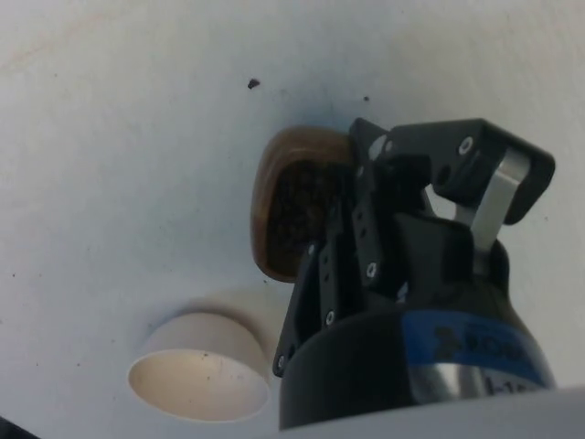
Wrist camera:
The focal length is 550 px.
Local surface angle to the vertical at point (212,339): 20°
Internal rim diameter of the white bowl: 0.114 m
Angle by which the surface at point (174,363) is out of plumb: 32°
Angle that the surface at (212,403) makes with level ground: 85°
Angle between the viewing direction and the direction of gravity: 45°
